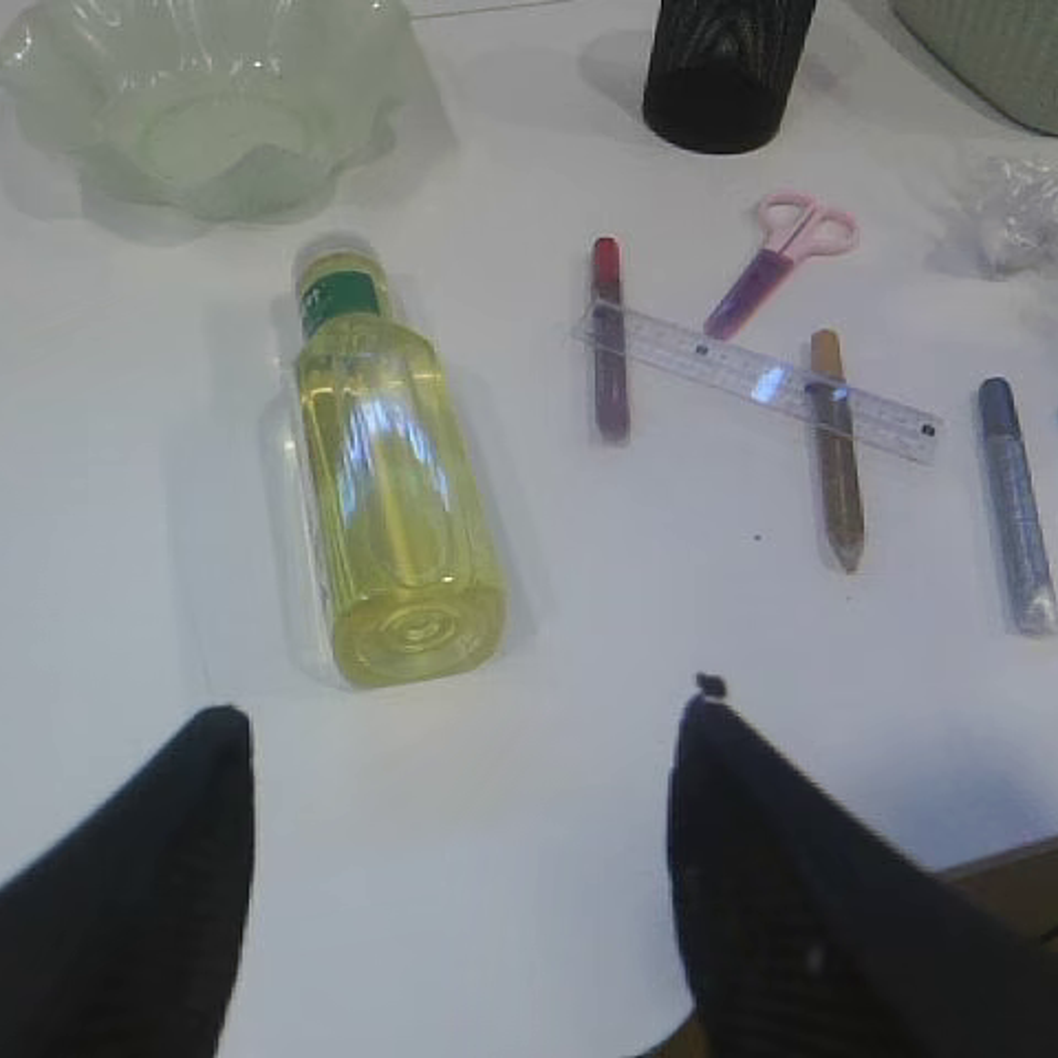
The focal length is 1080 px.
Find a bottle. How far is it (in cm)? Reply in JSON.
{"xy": [413, 585], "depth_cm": 36.0}
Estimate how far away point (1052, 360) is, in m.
0.506
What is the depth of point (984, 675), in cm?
40.1
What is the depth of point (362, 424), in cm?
39.4
